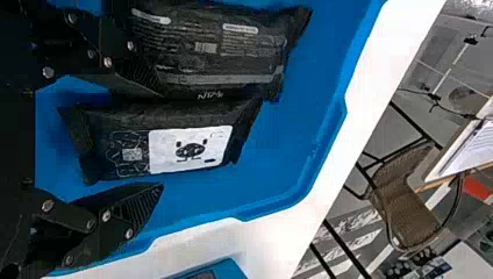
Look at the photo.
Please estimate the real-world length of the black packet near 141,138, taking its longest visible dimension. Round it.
About 14 cm.
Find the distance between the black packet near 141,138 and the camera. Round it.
About 19 cm.
